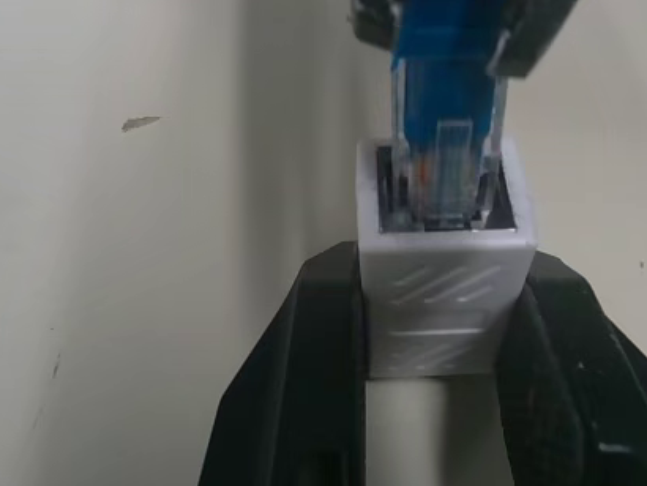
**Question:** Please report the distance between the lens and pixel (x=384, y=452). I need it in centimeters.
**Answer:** 8.8 cm from the camera.

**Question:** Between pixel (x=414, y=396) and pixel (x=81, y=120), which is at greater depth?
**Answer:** Pixel (x=81, y=120) is further away.

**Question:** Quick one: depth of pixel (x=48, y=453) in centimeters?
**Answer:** Pixel (x=48, y=453) sits about 9.2 cm away.

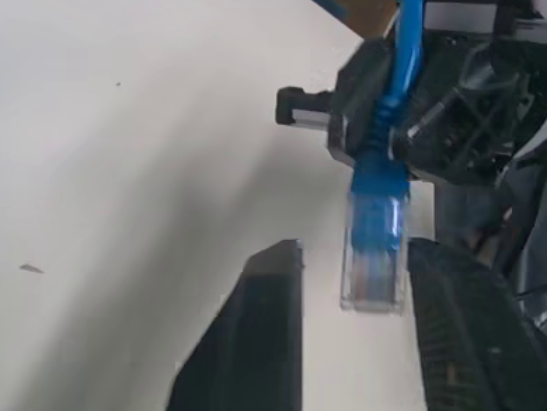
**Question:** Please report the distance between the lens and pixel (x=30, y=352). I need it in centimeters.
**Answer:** 15.3 cm from the camera.

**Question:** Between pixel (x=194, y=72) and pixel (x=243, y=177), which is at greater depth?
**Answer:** Pixel (x=194, y=72) is further away.

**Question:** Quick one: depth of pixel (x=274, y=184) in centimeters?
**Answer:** Pixel (x=274, y=184) sits about 27.6 cm away.

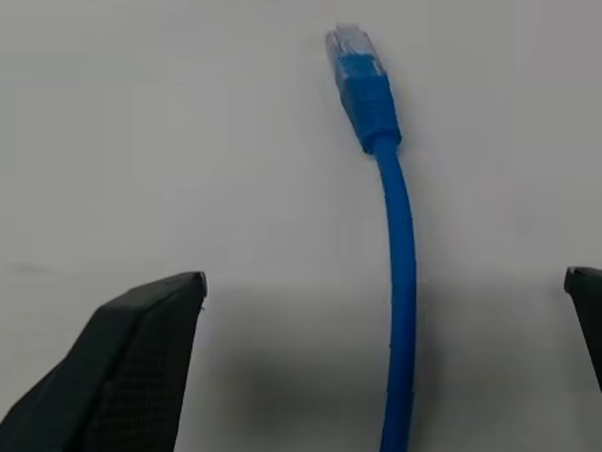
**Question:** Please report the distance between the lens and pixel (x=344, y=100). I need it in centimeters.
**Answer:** 13.0 cm from the camera.

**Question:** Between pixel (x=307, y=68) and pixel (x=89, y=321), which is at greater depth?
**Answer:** Pixel (x=307, y=68) is further away.

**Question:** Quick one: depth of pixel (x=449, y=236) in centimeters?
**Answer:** Pixel (x=449, y=236) sits about 11.4 cm away.

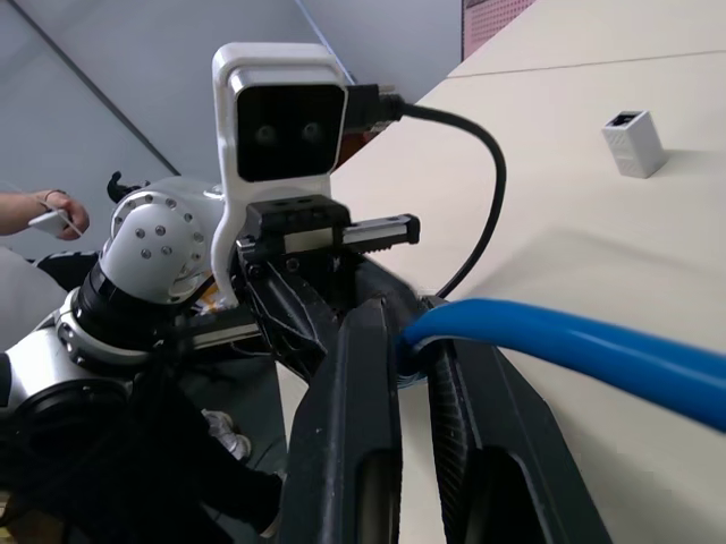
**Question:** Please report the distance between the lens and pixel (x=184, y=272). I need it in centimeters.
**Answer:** 23.9 cm from the camera.

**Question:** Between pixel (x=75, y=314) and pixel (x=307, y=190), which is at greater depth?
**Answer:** Pixel (x=75, y=314) is further away.

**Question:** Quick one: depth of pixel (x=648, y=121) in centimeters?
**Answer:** Pixel (x=648, y=121) sits about 23.8 cm away.

